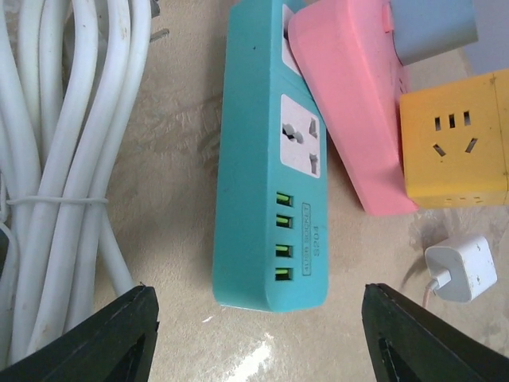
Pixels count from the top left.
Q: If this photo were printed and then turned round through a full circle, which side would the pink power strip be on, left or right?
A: right
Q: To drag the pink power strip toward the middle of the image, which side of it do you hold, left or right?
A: left
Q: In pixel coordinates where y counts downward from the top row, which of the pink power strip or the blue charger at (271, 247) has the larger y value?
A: the blue charger
